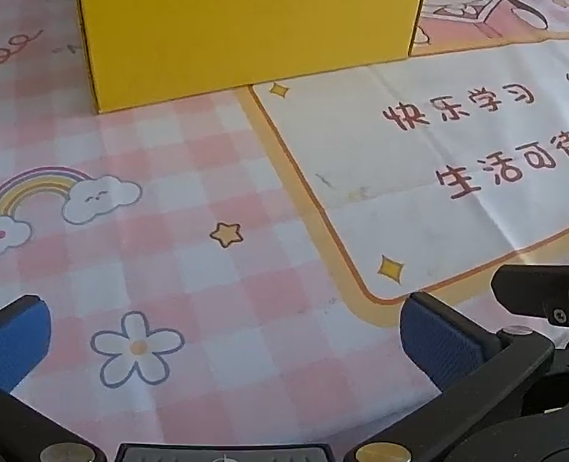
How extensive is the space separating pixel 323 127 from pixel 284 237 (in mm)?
95

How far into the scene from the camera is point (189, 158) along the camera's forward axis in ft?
1.003

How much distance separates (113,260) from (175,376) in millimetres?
69

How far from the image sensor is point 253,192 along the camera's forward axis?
0.292 m

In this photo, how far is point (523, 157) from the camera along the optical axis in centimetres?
33.3

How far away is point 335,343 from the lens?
23.7cm

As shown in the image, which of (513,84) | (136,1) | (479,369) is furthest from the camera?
(513,84)

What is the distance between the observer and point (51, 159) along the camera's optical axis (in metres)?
0.296

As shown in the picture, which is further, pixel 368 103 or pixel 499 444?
pixel 368 103

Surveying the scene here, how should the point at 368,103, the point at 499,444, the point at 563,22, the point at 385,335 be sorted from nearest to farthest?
the point at 499,444 < the point at 385,335 < the point at 368,103 < the point at 563,22

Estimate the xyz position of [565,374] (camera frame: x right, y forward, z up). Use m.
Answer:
(0.050, 0.084, -0.026)

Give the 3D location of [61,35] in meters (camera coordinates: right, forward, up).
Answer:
(-0.179, 0.388, 0.157)

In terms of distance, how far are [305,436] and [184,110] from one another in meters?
0.216

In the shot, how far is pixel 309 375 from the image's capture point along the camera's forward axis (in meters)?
0.226

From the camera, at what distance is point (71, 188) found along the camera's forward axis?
0.282 m

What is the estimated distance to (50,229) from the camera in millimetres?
263

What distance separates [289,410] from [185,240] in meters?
0.101

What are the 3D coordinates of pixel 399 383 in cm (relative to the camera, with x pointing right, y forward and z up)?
(5.1, 22.6, -6.7)

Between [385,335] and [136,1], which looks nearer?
[385,335]

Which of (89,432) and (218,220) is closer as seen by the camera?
(89,432)

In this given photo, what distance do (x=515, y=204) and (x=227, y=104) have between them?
193 millimetres

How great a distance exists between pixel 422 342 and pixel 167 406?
0.410 feet

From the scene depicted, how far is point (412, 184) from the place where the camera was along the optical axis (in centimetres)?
30.7
